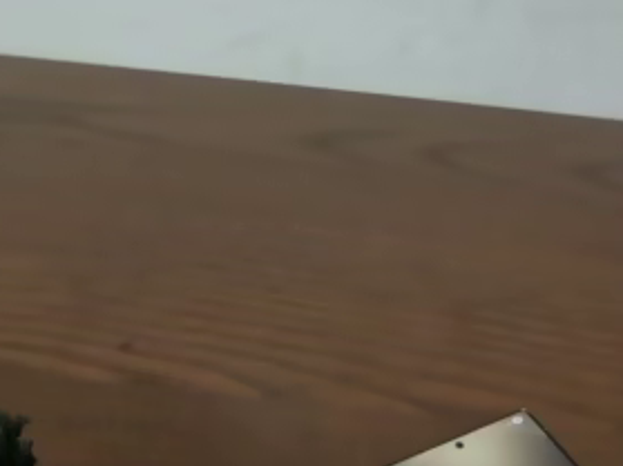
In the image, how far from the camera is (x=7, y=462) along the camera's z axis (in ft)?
0.320

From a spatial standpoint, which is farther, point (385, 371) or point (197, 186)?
point (197, 186)

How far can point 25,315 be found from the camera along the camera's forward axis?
364mm

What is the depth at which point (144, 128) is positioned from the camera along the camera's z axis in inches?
21.02

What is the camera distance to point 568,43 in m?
0.591

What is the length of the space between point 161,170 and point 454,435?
26.8cm

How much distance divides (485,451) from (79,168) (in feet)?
1.045

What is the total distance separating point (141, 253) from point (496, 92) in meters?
0.357

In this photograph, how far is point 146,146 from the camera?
1.678 feet

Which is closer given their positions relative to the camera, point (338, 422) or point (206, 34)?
point (338, 422)

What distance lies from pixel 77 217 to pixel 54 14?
0.859 feet

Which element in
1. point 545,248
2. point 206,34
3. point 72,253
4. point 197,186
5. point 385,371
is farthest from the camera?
point 206,34

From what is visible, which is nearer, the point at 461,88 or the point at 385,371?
the point at 385,371

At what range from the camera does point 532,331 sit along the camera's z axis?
377 mm

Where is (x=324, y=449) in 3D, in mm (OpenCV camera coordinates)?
(6, 90, 308)

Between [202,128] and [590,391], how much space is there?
32.9cm

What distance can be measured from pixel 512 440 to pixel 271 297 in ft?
0.470

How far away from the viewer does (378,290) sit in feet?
1.298

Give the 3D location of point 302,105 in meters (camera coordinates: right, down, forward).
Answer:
(-0.007, -0.104, 0.587)

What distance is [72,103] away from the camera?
56.1cm

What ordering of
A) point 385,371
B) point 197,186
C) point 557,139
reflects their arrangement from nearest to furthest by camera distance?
1. point 385,371
2. point 197,186
3. point 557,139

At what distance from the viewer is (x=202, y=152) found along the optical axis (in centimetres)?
51.1

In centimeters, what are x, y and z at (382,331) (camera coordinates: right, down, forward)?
(3.6, 4.9, 37.0)
